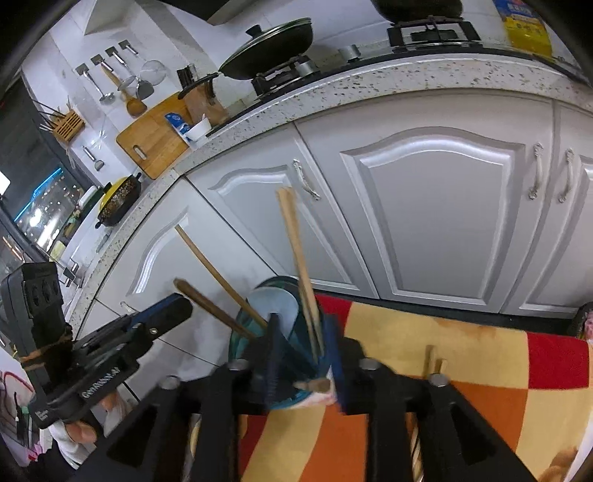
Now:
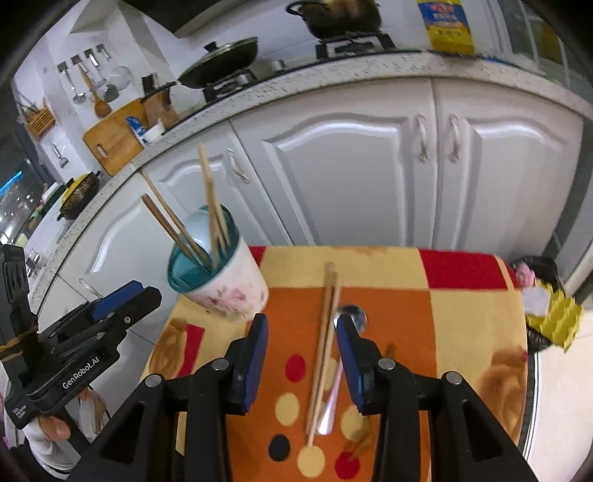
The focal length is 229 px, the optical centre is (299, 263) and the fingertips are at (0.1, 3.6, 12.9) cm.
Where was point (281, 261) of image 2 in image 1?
[371, 330]
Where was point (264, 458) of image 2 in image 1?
out of view
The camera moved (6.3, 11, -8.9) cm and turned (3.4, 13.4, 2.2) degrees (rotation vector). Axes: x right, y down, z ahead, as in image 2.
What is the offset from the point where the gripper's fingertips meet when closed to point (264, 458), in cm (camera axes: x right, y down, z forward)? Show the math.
Same point in image 1: out of view, so can't triangulate
Depth: about 19.6 cm
Right of the camera: about -4.2 cm
Down from the camera: about 23.2 cm
Offset = (right, down, depth) - fingertips = (-4.2, 23.2, 19.6) - (0.1, 3.6, 12.9) = (-4.3, 19.6, 6.7) cm
Between the fingers? no
